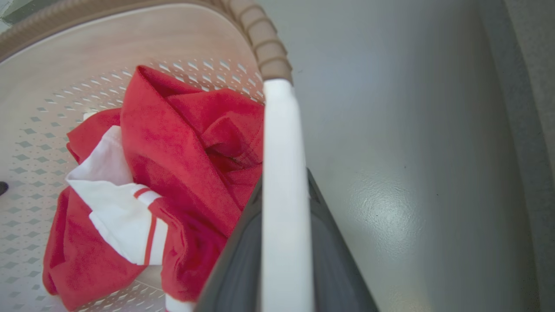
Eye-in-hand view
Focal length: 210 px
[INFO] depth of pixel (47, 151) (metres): 0.20
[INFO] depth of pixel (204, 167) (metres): 0.14
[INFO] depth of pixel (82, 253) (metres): 0.18
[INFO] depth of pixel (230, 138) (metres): 0.16
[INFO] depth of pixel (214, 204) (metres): 0.13
